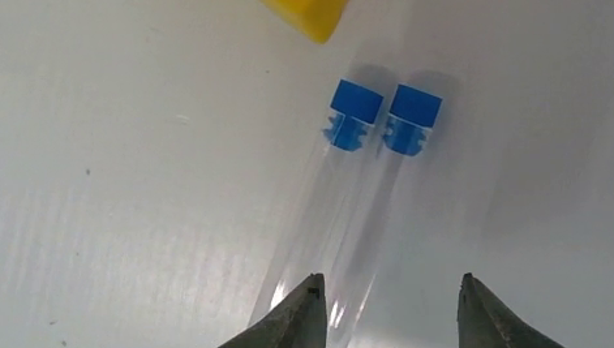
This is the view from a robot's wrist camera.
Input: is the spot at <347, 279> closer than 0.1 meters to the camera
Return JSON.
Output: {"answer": false}
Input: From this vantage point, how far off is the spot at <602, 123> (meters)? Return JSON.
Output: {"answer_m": 0.142}
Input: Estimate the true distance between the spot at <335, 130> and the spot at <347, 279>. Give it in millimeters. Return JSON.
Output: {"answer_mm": 45}
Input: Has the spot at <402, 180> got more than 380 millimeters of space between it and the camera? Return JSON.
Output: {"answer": false}
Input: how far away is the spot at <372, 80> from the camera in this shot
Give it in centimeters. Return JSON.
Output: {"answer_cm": 15.8}
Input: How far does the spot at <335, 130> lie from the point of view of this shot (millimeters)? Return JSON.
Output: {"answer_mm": 155}
